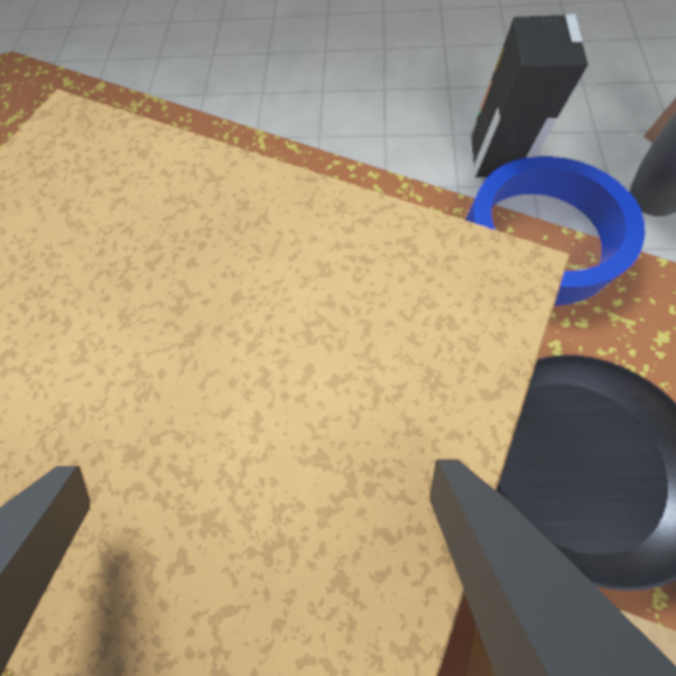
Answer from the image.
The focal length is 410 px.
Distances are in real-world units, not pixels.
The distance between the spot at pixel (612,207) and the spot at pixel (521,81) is 0.097m.
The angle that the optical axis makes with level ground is 68 deg.
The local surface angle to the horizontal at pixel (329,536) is 0 deg.
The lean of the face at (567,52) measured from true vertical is 90 deg.
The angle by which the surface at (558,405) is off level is 0 deg.
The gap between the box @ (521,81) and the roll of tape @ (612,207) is 0.005m.
